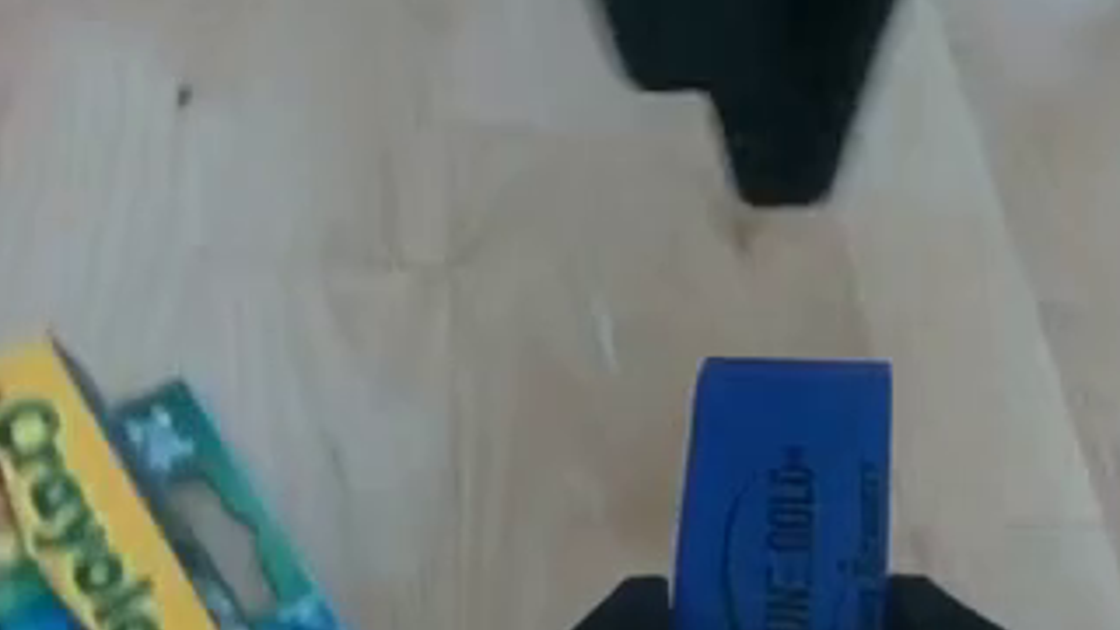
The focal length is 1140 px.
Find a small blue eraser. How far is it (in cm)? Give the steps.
Location: (782, 586)
Endpoints: (673, 582), (887, 582)
Span in the image = 887 - 673 = 214 px
True span ≈ 2.0 cm
Distance = focal length × true span / span in the image = 1140 × 2.0 / 214 = 10.7 cm
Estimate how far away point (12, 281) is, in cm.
22.4
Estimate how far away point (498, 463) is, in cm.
22.6
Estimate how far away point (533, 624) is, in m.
0.210
